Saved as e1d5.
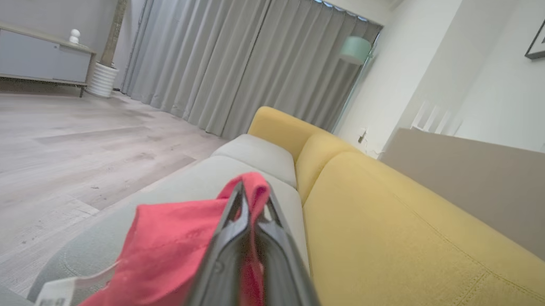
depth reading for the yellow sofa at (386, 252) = 51.2 centimeters.
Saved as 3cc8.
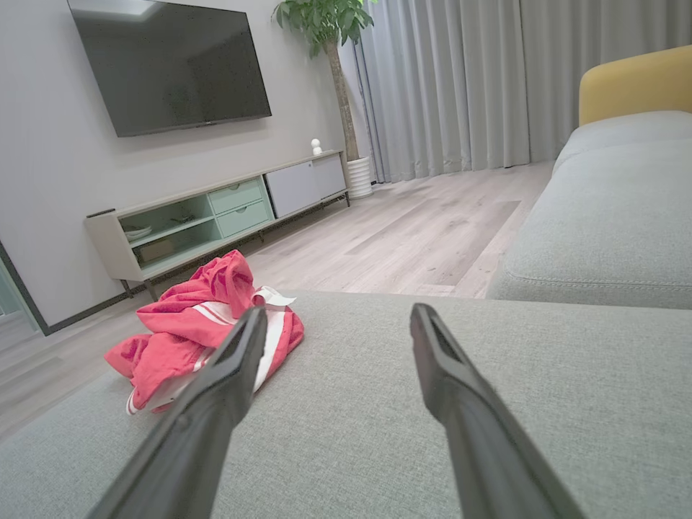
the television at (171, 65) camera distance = 217.7 centimeters.
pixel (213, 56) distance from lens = 240.4 centimeters.
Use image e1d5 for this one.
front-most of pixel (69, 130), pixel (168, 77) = Pixel (69, 130).
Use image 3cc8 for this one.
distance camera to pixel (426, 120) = 366.2 centimeters.
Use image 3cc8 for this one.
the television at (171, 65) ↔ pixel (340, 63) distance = 186.2 centimeters.
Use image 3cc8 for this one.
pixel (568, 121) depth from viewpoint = 303.8 centimeters.
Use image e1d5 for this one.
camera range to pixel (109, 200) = 117.0 centimeters.
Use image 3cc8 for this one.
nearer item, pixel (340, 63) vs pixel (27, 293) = Pixel (27, 293).
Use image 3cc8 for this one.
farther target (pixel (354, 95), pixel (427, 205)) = Pixel (354, 95).
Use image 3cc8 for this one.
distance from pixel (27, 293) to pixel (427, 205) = 243.8 centimeters.
